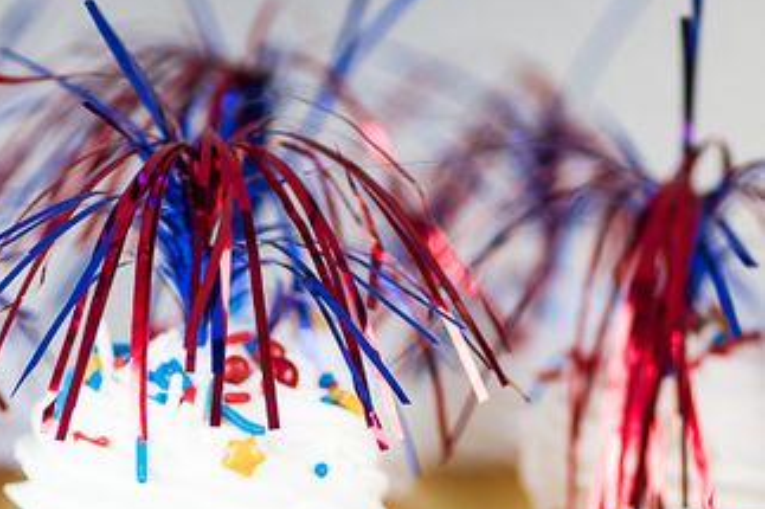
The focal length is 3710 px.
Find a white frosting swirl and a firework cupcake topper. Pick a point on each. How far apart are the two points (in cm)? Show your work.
White frosting swirl: at (202, 477), depth ≈ 57.4 cm
Firework cupcake topper: at (230, 240), depth ≈ 57.1 cm
Gap in the image plane ≈ 3.7 cm
Depth gap = 57.4 - 57.1 = 0.3 cm
Distance = √(gap in the image plane² + depth gap²) = √(3.7² + 0.3²) = 3.7 cm
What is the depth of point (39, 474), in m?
0.588
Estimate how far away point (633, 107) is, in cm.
85.7
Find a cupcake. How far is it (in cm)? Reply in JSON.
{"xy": [209, 469], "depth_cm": 57.5}
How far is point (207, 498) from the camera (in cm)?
57.2
